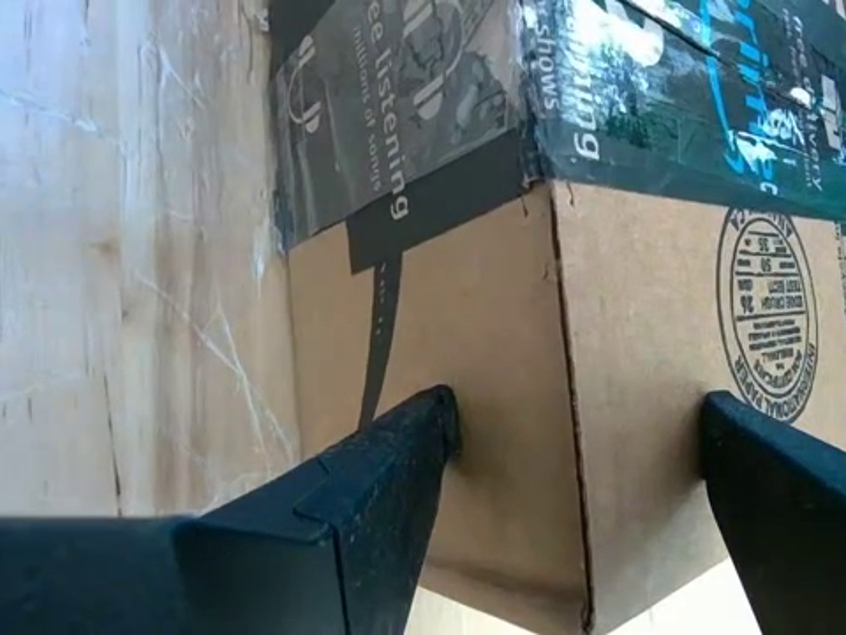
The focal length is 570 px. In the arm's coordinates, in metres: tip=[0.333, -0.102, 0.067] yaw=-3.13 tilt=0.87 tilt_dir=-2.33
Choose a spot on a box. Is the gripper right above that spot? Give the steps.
Box: pixel (614, 219)
Spot straight below the gripper: (560, 422)
Gap right in the image ≈ -0.008 m, after correcting for the viewing angle (in raw pixels, the point is right of the landing spot)
Gap up in the image ≈ 0.032 m
Image right, in the arm's axes = (cos(yaw), sin(yaw)) = (cos(-3.13), sin(-3.13)) = (-1.000, -0.012)
Image up, in the arm's axes = (-sin(yaw), cos(yaw)) = (0.012, -1.000)
Move = gap right × image right + gap up × image up = -0.008 × (-1.000, -0.012) + 0.032 × (0.012, -1.000) = (0.008, -0.032) m
New position = tip + move = (0.333, -0.102) + (0.008, -0.032) = (0.341, -0.134) m
Distance to move = √(0.008² + (-0.032)²) = 0.033 m
Lined up (within 0.02 m)? 0.033 ≥ 0.02, so no
